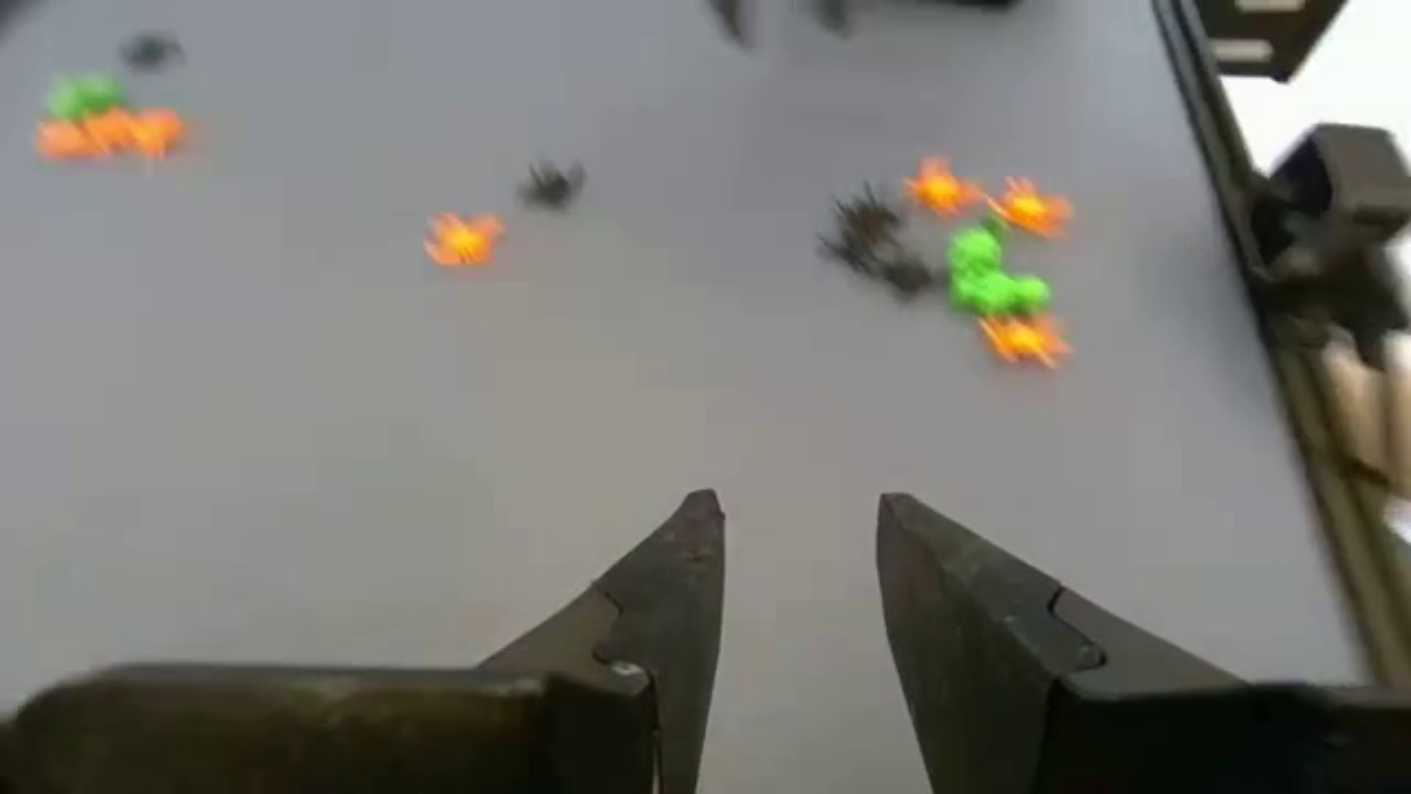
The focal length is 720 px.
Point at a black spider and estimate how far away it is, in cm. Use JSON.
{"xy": [552, 188], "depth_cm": 34.3}
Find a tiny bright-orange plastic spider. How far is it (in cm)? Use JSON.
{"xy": [1021, 340], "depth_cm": 27.3}
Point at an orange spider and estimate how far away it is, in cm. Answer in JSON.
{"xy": [464, 241], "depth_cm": 32.5}
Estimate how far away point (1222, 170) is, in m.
0.322
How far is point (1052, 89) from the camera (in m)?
0.363
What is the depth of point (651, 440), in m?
0.266
